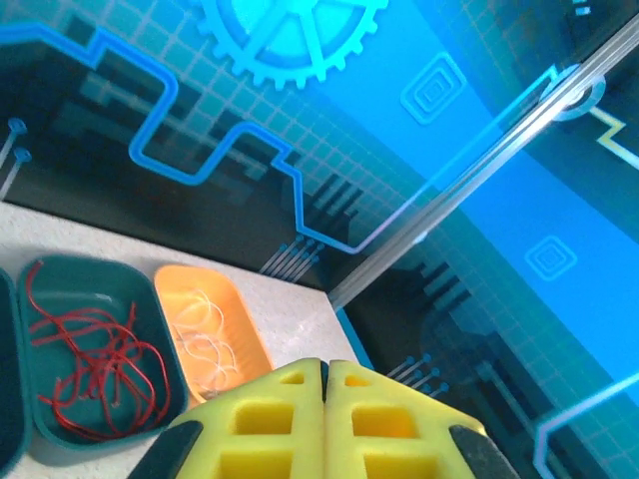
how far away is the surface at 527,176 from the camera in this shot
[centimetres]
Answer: 85.7 cm
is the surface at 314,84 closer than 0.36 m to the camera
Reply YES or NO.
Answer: NO
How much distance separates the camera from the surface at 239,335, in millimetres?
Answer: 657 mm
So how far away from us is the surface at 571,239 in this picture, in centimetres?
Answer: 77.0 cm
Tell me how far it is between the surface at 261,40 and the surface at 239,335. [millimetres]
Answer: 462 mm
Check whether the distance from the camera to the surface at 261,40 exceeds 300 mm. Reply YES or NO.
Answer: YES
